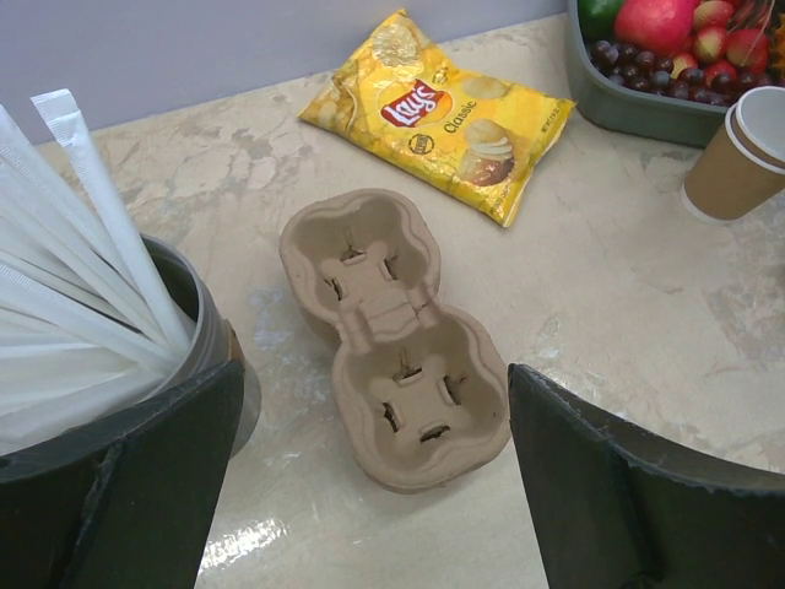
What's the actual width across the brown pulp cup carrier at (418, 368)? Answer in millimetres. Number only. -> 89
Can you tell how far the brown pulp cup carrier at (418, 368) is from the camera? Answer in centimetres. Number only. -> 33.9
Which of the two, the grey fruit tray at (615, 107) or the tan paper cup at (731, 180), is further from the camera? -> grey fruit tray
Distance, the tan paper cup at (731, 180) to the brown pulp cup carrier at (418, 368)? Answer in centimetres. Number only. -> 33.1
